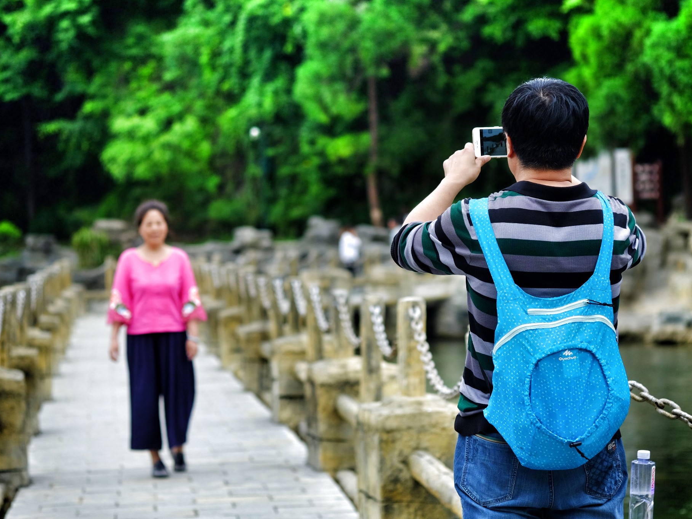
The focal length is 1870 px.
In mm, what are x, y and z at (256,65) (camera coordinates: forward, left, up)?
(62283, 3003, 6476)

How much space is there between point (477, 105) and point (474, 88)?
2.32 metres

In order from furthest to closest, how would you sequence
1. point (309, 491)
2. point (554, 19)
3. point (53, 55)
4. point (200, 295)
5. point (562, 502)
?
1. point (53, 55)
2. point (554, 19)
3. point (200, 295)
4. point (309, 491)
5. point (562, 502)

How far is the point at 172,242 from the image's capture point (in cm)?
6794

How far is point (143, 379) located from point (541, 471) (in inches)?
307

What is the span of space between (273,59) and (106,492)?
51.6 meters

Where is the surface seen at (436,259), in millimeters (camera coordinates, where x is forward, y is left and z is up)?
(4515, -219, 1)

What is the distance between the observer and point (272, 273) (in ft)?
121

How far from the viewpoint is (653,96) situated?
4290 cm

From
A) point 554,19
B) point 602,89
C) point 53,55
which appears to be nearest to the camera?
point 602,89

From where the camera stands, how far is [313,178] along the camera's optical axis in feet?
201

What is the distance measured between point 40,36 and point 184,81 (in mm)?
7102

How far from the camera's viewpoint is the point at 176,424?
1214 cm

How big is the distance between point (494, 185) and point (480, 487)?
5257 cm

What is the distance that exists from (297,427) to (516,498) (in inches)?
441

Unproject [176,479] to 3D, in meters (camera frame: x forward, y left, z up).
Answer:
(12.01, 1.09, -1.42)

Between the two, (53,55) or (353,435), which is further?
(53,55)

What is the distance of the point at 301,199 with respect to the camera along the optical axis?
66.4m

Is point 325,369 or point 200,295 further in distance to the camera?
point 200,295

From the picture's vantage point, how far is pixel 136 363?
39.6ft

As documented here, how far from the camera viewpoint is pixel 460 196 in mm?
59310

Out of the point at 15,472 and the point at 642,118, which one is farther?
the point at 642,118

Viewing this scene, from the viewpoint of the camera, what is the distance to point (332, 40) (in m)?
53.4
